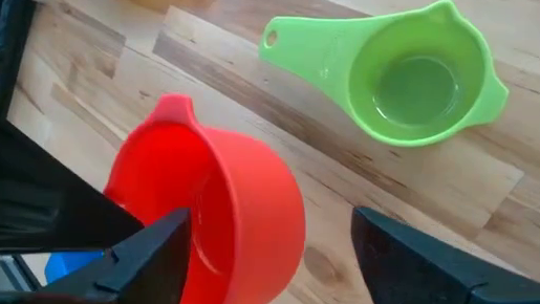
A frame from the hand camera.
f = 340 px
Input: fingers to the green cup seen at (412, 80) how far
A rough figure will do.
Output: 14 cm
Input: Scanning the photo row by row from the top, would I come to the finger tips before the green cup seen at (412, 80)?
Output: no
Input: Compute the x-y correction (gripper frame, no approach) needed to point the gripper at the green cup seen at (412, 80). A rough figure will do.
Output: 9 cm right, 3 cm up
